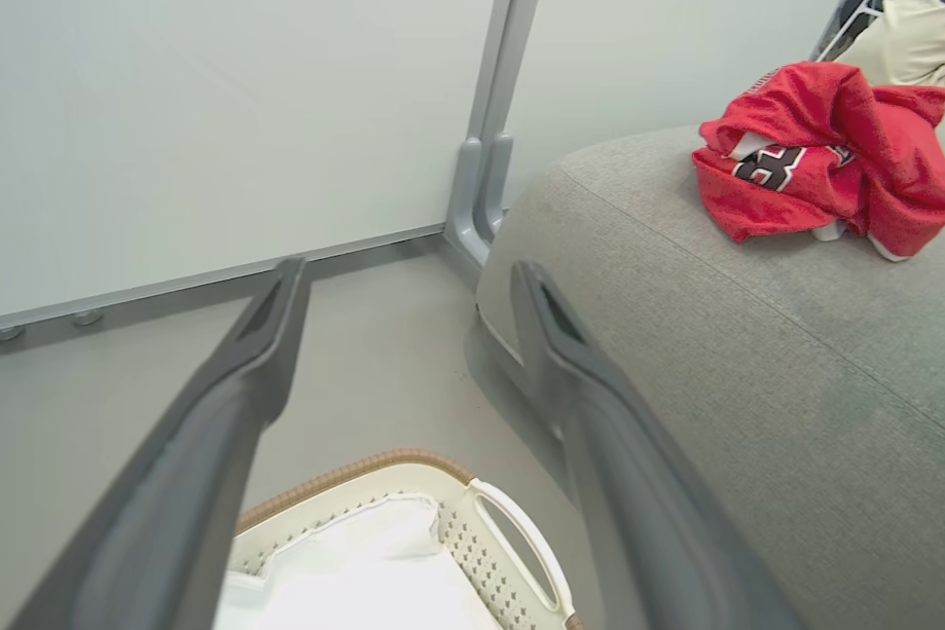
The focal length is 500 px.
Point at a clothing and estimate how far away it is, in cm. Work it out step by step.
Position in the image: (827, 152)
Edges: (822, 227), (844, 63)
Size in the image = √((844 − 822)² + (227 − 63)²) = 165 px
Real size ≈ 13.1 cm
Depth = focal length × real size / size in the image = 500 × 13.1 / 165 = 39.7 cm
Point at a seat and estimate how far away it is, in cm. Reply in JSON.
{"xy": [764, 388], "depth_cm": 38.5}
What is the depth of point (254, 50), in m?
0.58
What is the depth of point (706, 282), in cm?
42.7
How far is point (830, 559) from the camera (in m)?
0.36
